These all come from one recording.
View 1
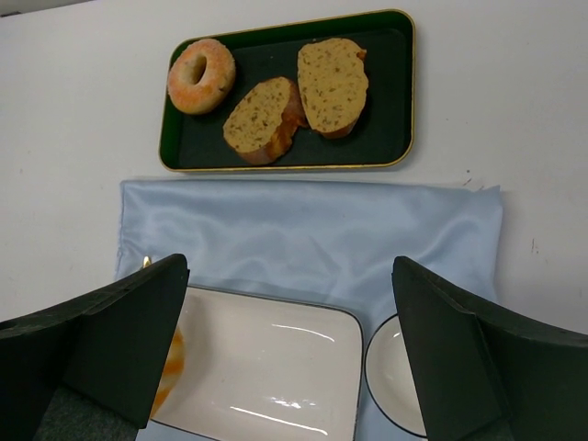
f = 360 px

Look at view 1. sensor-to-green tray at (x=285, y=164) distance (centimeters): 43
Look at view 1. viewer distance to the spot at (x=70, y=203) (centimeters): 52
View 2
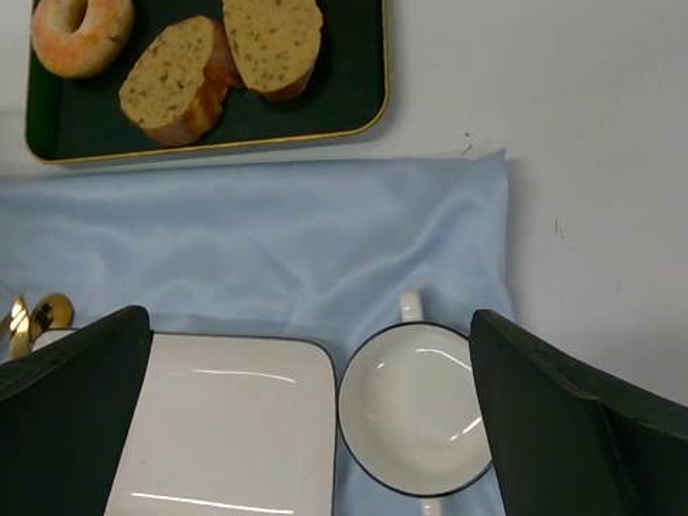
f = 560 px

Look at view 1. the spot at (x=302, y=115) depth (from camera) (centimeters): 42
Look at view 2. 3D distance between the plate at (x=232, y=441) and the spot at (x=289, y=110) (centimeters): 25
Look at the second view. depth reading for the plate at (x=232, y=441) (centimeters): 40
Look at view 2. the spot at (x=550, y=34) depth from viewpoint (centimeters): 41
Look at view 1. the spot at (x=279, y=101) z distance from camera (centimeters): 41
